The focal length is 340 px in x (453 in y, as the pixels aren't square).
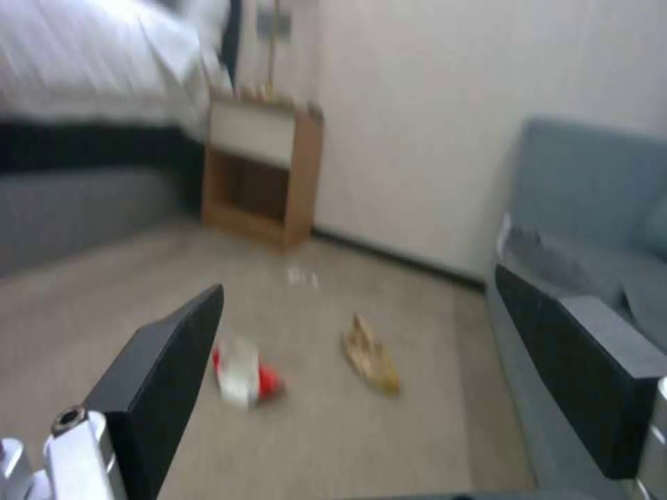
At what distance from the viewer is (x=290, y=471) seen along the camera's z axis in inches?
21.75

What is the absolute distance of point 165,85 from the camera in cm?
114.1

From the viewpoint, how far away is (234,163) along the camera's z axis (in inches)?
63.27

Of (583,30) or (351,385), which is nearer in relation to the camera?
(351,385)

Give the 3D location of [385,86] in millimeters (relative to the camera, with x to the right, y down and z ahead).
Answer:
(229, -527, 1502)

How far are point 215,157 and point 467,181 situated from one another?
3.559ft

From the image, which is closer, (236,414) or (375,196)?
(236,414)

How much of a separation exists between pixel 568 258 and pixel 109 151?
4.146ft

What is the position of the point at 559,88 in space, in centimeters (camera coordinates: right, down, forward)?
(88.0, -46.0, 131.5)

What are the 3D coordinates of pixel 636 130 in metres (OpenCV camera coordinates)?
(1.134, -0.326, 1.266)

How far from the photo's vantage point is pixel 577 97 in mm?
1302

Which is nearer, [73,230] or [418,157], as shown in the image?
[73,230]

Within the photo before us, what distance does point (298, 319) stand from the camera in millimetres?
977

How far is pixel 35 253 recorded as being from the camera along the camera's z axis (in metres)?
0.888

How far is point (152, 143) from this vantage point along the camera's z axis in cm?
125.2

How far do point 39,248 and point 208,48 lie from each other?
90.4cm

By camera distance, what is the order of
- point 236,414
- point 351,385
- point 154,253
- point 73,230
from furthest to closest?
point 154,253 → point 73,230 → point 351,385 → point 236,414

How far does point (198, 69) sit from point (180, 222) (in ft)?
1.648

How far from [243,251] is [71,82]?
2.159 feet

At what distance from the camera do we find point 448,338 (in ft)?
3.513

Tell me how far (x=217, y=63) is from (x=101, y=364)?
117.2cm

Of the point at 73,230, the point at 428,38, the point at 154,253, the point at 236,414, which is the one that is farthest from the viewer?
the point at 428,38

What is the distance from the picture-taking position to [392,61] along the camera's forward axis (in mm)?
1478
